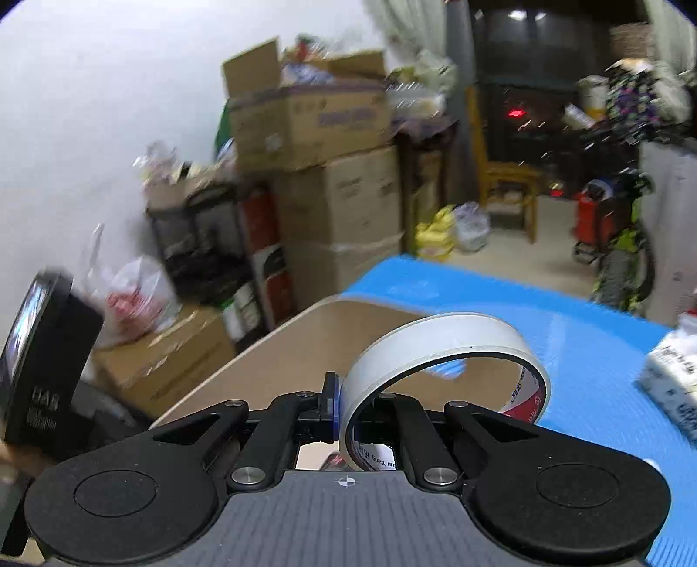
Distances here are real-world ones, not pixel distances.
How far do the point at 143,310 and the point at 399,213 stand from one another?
0.994 metres

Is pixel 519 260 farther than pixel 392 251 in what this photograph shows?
Yes

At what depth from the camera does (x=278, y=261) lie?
116.0 cm

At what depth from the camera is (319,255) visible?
1.014 meters

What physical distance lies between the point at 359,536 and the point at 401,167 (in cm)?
124.3

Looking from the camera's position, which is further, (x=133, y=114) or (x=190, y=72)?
(x=190, y=72)

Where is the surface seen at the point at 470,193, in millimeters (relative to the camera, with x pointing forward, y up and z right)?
(1935, 741, 805)

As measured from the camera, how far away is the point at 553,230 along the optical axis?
1.858 metres

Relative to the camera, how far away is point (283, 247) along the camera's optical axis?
110.5cm

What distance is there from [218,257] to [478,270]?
1.160 meters

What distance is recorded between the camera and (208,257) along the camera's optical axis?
102.6 cm

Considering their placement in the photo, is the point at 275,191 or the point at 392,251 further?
the point at 392,251

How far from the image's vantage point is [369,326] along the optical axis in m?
0.314

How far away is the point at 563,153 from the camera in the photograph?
2.187 metres

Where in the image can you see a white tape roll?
(440, 345)

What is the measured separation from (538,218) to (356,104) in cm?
186.0

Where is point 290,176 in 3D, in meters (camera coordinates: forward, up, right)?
(0.914, 0.390, -0.169)

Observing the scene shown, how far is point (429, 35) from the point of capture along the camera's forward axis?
1.256m
